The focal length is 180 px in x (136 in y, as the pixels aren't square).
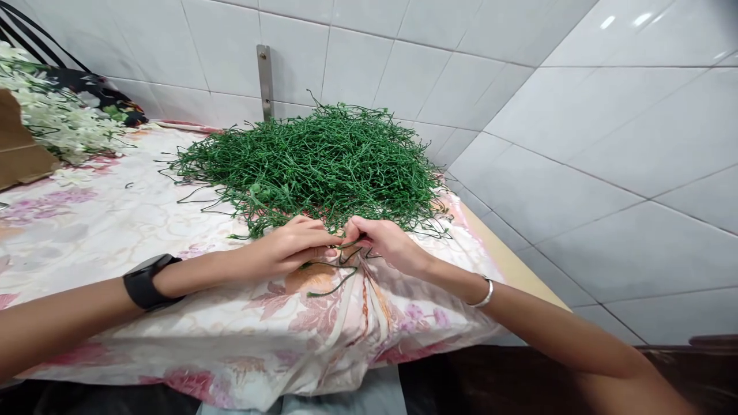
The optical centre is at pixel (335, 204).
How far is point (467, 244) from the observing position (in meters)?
0.295

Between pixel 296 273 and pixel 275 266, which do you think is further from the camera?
pixel 296 273

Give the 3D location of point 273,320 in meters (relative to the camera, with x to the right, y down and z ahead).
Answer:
(-0.060, 0.150, 0.177)

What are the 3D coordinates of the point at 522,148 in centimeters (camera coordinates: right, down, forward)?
(49.9, -19.8, 48.4)

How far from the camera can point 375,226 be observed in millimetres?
175

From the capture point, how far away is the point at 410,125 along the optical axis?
0.578 meters

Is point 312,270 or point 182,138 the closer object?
point 312,270

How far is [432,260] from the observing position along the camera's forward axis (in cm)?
18.5

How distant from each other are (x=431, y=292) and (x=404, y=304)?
0.145 feet

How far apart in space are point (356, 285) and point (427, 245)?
0.143m

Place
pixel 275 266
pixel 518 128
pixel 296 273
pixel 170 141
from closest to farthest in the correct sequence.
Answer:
pixel 275 266 < pixel 296 273 < pixel 170 141 < pixel 518 128

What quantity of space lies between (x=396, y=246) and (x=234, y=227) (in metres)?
0.226

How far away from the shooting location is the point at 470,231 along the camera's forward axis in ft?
1.067

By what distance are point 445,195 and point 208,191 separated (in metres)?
0.474

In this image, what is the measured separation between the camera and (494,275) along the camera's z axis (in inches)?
10.16

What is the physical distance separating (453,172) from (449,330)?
2.278 feet

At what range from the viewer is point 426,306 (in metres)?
0.208

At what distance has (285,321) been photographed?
0.178m

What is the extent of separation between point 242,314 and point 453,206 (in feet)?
1.381

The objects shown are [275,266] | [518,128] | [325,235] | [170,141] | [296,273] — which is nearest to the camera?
[275,266]

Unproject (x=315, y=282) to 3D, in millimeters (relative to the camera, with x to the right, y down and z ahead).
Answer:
(-22, 119, 208)

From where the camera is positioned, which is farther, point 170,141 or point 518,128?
point 518,128

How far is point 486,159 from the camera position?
0.575 meters
